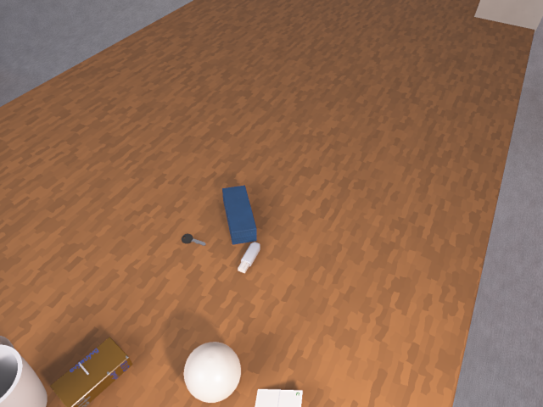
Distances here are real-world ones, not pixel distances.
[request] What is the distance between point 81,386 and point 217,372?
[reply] about 166 mm
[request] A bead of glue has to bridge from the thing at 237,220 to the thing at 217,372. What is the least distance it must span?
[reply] about 182 mm
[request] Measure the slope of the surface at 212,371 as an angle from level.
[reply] about 23 degrees
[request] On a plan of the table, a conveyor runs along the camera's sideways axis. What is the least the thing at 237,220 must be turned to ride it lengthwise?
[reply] about 77 degrees
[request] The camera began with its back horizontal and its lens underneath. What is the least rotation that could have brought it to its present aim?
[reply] about 44 degrees
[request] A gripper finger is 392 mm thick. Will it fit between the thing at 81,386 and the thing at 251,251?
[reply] no
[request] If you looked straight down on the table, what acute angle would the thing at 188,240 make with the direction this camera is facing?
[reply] about 61 degrees
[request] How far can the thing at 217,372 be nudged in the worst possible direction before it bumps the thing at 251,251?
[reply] about 131 mm
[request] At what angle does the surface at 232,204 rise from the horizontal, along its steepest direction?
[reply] about 0 degrees
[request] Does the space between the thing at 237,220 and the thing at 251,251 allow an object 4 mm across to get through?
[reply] yes
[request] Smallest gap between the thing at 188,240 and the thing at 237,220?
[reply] about 41 mm
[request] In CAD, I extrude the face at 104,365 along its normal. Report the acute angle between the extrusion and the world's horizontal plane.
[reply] about 90 degrees
